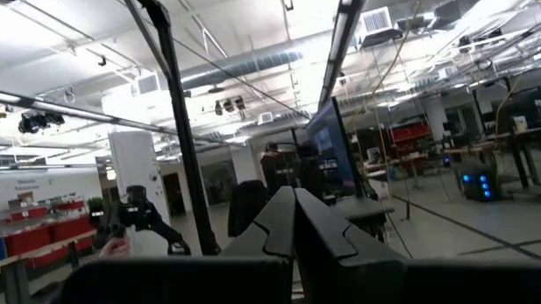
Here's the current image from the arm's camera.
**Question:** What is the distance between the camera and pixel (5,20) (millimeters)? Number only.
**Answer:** 2303

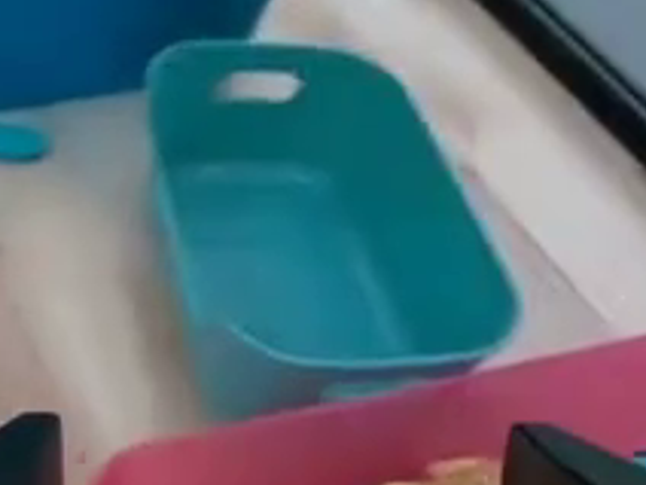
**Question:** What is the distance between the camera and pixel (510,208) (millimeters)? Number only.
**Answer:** 466

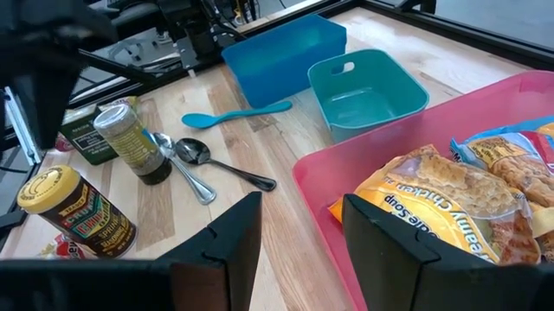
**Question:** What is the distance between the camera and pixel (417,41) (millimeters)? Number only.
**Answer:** 482

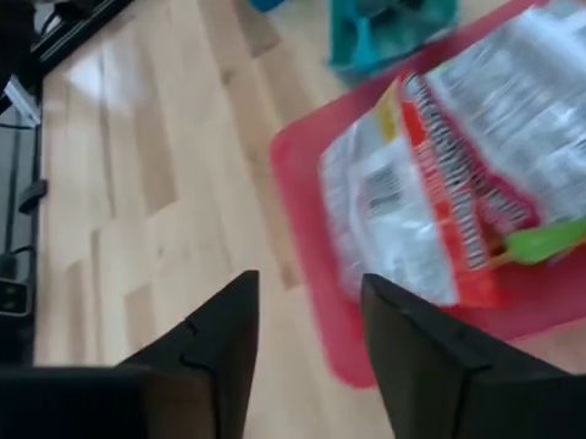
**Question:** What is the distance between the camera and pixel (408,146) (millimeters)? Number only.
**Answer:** 220

